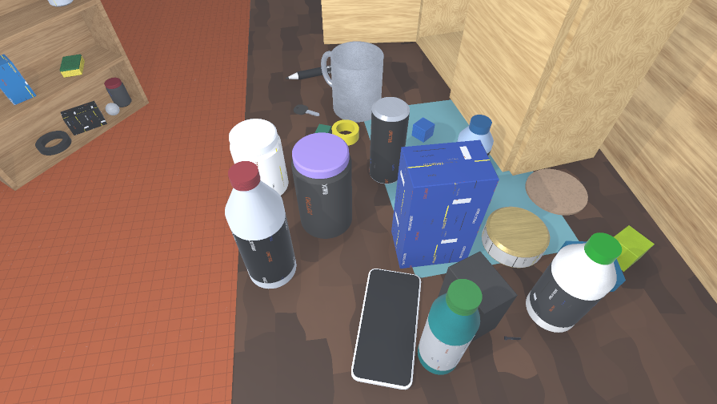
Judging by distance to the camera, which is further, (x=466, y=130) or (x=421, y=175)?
(x=466, y=130)

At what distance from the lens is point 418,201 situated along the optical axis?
1.450 feet

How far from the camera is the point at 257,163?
55.7cm

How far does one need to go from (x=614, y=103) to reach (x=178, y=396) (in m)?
1.123

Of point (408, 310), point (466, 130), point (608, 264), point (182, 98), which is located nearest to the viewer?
point (608, 264)

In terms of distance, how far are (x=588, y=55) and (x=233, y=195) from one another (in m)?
0.463

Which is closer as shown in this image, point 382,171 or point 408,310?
point 408,310

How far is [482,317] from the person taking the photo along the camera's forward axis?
0.424 metres

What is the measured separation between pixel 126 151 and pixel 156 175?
202mm

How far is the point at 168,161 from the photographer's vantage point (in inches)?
60.62

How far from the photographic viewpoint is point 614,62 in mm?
531

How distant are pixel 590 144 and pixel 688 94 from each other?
256mm

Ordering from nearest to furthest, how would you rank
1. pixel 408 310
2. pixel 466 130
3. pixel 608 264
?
1. pixel 608 264
2. pixel 408 310
3. pixel 466 130

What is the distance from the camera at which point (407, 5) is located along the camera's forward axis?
857mm

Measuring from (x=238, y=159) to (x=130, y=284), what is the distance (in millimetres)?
890

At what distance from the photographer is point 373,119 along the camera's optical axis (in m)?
0.564

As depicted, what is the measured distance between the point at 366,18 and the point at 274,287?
2.049 ft

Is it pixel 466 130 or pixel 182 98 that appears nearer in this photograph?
pixel 466 130

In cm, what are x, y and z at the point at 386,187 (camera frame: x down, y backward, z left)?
(-2.2, -64.5, -4.5)

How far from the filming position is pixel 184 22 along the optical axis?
7.260 ft

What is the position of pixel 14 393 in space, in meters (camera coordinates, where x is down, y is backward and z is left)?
(0.480, -1.019, 0.864)

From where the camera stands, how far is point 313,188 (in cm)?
49.4

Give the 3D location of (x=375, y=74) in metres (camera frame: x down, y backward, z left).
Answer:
(-0.214, -0.684, -0.029)
